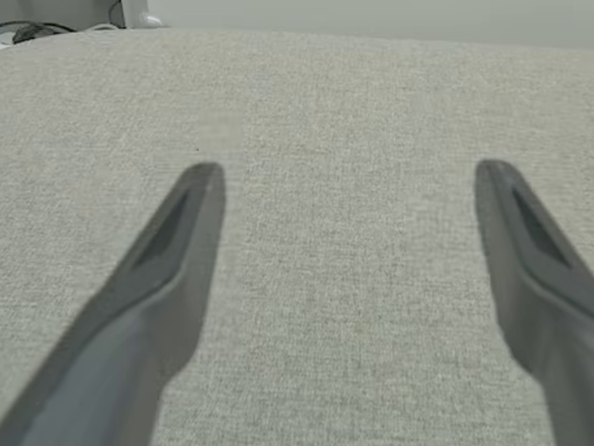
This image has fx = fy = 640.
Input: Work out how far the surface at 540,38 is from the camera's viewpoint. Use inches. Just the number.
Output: 25.7
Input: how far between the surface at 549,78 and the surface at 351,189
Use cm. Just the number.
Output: 17.2
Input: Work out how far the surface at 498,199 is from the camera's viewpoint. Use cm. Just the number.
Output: 9.6
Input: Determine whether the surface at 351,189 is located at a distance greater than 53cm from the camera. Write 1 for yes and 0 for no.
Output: 0
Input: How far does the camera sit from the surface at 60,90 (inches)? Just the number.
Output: 15.0
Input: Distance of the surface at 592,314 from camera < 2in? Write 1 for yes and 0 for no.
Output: 0
